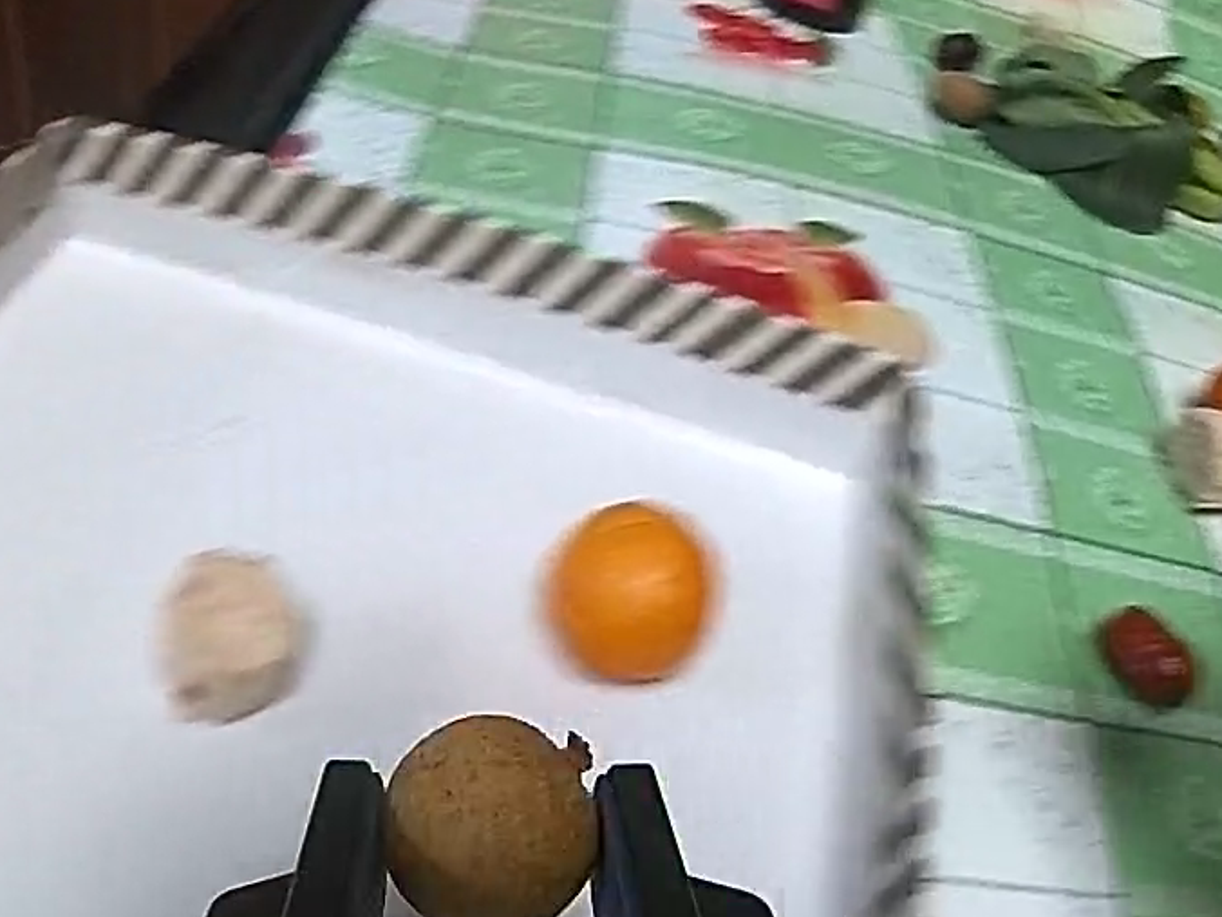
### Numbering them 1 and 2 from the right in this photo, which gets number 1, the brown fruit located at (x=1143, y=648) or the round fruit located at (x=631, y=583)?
the brown fruit

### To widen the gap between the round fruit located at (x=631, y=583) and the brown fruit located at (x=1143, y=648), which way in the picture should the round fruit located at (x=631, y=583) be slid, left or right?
left

